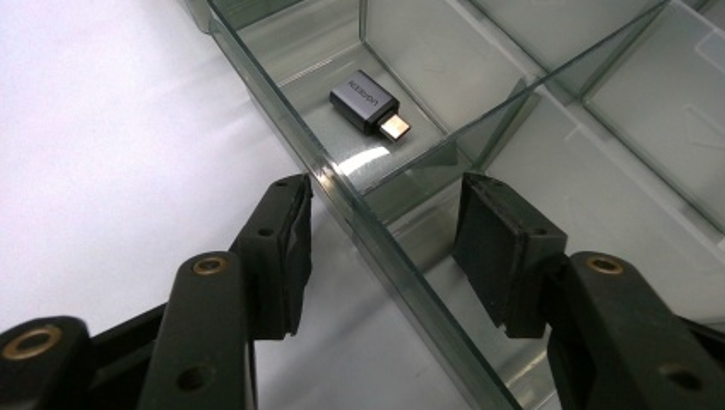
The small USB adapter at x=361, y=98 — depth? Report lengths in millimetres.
Its depth is about 118 millimetres.

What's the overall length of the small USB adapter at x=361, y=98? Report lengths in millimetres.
It's 26 millimetres long.

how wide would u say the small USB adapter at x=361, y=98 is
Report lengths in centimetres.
Somewhere near 1.5 centimetres.

